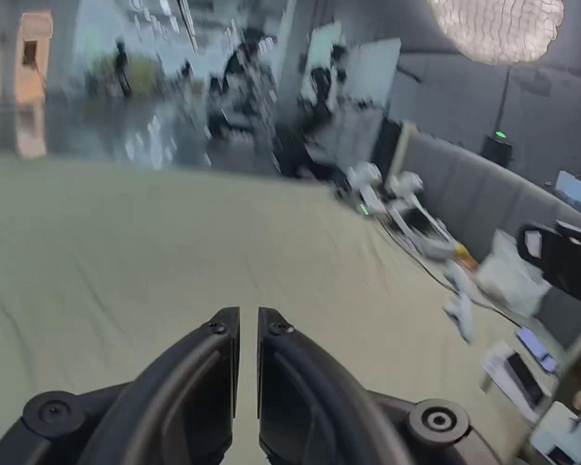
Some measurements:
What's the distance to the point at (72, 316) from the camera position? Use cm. 29.2 centimetres
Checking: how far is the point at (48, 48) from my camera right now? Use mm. 3127 millimetres
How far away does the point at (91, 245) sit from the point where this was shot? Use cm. 43.0 centimetres
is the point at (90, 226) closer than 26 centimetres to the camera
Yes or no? no
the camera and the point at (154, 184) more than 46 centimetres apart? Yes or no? yes
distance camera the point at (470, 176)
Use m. 0.884 metres
